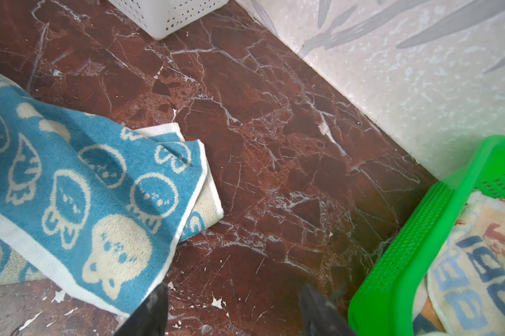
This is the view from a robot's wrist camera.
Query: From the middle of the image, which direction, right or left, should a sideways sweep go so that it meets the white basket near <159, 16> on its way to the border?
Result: Left.
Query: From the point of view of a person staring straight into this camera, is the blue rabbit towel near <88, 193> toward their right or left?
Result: Right.
